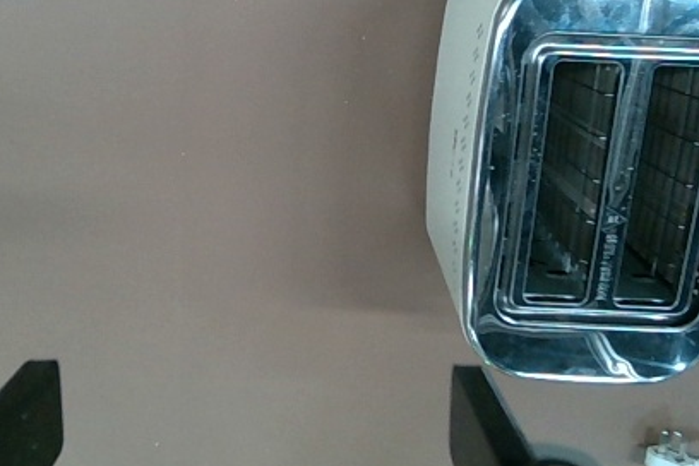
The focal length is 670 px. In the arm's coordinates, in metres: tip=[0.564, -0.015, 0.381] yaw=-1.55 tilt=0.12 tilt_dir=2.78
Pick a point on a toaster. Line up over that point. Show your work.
Toaster: at (607, 76)
Going straight down, the gripper lands at: (308, 106)
Error right in the image ≈ 0.167 m
Error up in the image ≈ 0.047 m
Image right, in the arm's axes = (cos(yaw), sin(yaw)) = (cos(-1.55), sin(-1.55)) = (0.021, -1.000)
Image up, in the arm's axes = (-sin(yaw), cos(yaw)) = (1.000, 0.021)
Move = error right × image right + error up × image up = 0.167 × (0.021, -1.000) + 0.047 × (1.000, 0.021) = (0.051, -0.166) m
New position = tip + move = (0.564, -0.015) + (0.051, -0.166) = (0.615, -0.181) m
Length of the move = √(0.051² + (-0.166)²) = 0.174 m
Lined up before the move (within 0.02 m)? 0.174 ≥ 0.02, so no
